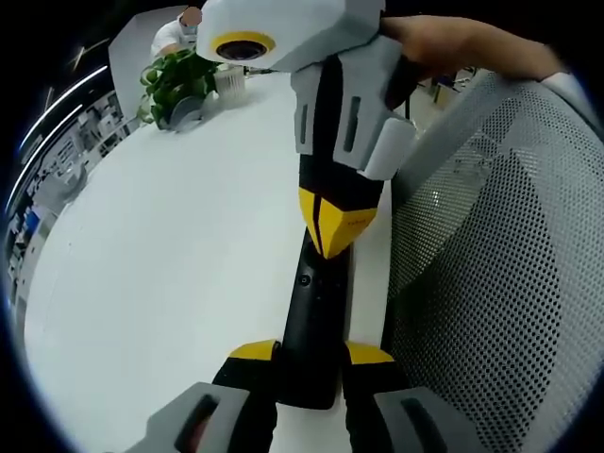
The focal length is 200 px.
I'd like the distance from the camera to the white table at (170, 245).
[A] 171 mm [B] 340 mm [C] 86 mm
A
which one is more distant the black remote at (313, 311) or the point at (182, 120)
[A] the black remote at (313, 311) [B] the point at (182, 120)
B
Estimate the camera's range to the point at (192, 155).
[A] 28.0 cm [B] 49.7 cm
A
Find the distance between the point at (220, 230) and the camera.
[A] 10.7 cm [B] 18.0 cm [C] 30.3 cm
B
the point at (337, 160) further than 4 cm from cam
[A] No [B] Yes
B
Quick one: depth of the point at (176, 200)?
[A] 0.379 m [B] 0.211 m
B
